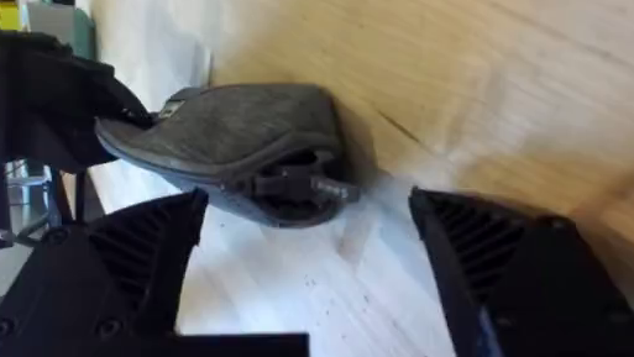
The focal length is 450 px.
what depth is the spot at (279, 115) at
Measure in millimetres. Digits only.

240

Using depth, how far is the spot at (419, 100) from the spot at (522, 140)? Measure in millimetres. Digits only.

53

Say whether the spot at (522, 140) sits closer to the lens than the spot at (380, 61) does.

yes

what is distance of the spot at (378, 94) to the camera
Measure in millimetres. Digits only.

235

